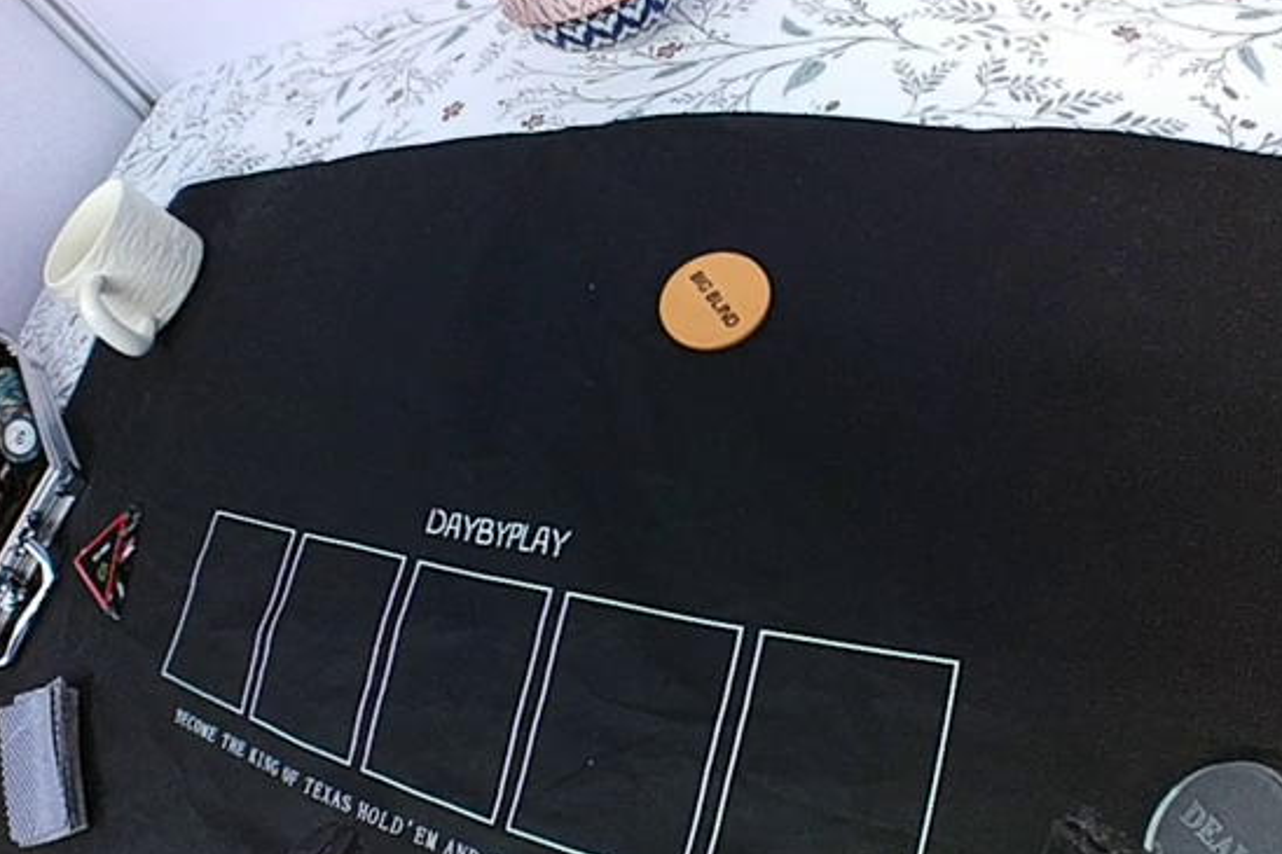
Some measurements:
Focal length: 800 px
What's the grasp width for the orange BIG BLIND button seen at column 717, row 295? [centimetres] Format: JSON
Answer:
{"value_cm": 4.9}
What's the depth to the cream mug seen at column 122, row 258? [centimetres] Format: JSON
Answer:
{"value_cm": 42.0}
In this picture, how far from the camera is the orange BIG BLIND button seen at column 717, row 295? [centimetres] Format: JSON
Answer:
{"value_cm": 33.7}
